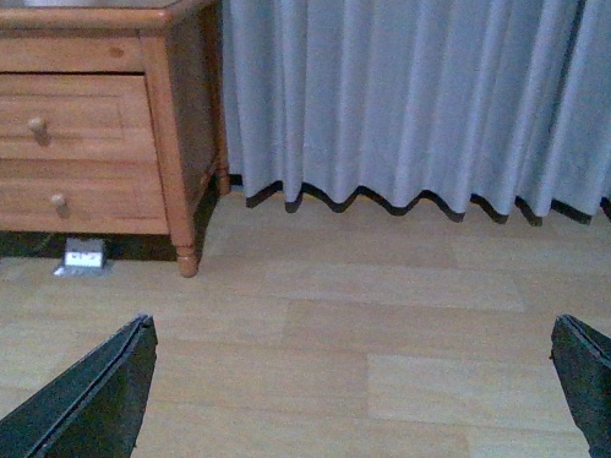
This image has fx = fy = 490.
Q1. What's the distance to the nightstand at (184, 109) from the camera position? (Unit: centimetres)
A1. 85.4

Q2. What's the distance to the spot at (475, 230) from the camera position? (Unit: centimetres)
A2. 114.9

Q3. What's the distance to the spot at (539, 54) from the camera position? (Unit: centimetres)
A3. 93.7

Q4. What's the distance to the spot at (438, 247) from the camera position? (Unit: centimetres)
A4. 108.7

